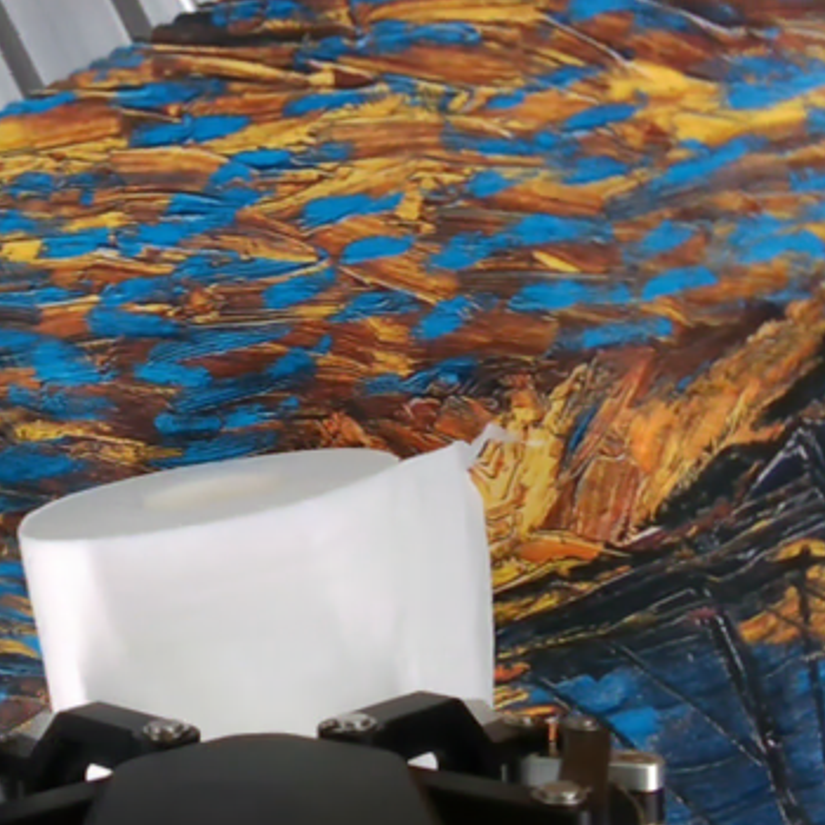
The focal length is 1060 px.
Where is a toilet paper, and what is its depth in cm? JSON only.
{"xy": [260, 588], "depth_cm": 25.9}
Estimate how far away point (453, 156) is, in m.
0.337
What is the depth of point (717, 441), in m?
0.347
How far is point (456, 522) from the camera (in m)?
0.295
